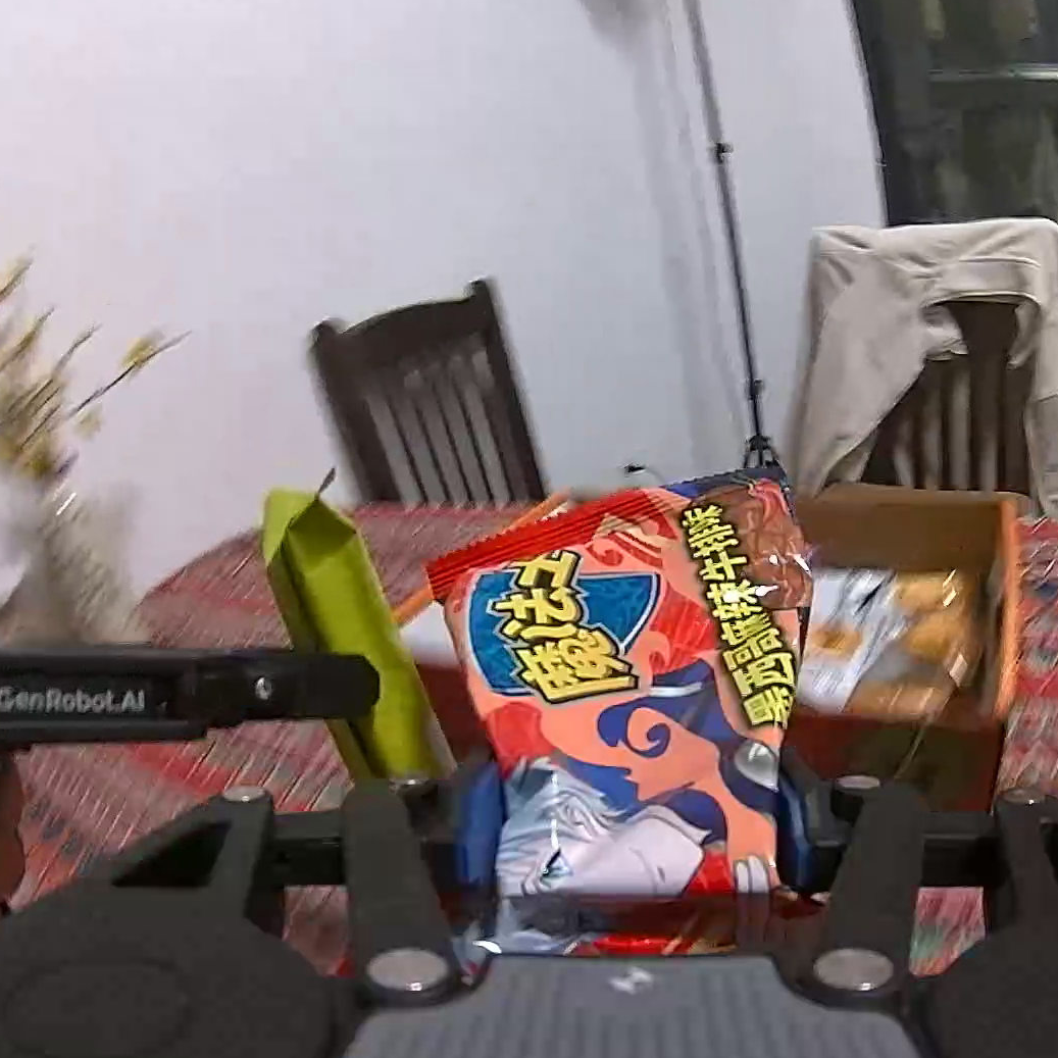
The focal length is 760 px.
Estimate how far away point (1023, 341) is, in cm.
101.3
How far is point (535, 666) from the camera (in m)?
0.136
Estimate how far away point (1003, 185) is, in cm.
154.2
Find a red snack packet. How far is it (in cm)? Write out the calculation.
Pixel: (630, 635)
Edges: (485, 729), (796, 673)
Size in pixels = √((796 − 485)² + (729 − 673)²) = 316 px
Real size ≈ 5.5 cm
Distance = focal length × real size / size in pixels = 760 × 5.5 / 316 = 13.2 cm
